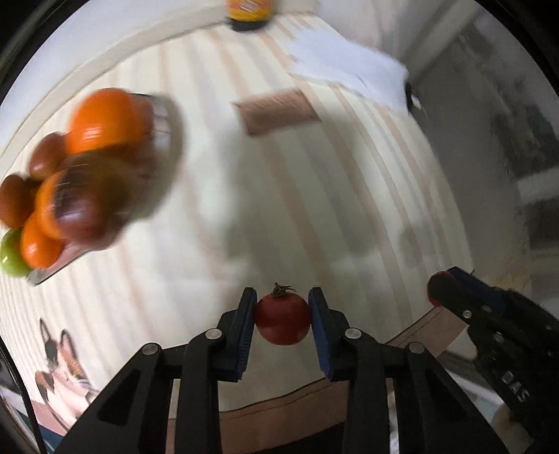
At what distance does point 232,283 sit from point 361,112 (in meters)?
0.231

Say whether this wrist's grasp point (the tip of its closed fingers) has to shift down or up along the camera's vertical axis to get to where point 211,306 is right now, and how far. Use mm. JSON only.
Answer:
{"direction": "down", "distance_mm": 24}

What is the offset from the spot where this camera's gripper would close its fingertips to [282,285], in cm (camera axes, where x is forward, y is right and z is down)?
(4.8, 0.1, 0.5)

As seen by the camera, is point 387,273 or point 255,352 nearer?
point 255,352

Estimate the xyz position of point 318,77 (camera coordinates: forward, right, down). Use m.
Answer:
(0.193, 0.043, -0.183)

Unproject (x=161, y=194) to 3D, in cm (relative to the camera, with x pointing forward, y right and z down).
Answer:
(17.2, -11.0, -4.0)

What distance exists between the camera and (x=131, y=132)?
0.113 meters

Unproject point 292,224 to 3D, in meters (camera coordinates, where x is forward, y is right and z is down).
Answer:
(0.184, 0.010, -0.011)

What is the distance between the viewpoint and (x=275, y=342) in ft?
0.370

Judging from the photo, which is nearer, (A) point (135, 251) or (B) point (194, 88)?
(A) point (135, 251)

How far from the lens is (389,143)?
20.8cm

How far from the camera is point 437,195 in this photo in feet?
0.693

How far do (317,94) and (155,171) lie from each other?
0.631 ft

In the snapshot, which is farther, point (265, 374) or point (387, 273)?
point (387, 273)

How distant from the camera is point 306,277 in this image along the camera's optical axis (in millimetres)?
181

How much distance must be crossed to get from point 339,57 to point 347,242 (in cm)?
22.8

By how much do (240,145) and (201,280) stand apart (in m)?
0.127

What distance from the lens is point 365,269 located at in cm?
18.9

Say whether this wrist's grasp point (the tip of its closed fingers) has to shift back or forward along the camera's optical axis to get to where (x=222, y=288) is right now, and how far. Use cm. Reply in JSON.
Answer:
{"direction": "forward", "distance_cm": 4.1}

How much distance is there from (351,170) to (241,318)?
17.3cm

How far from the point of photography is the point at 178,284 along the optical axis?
167 mm

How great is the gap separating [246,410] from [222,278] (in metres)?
0.139

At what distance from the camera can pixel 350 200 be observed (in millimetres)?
193

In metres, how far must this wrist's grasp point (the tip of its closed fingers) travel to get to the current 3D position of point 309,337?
0.075

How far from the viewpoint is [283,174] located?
7.39 inches
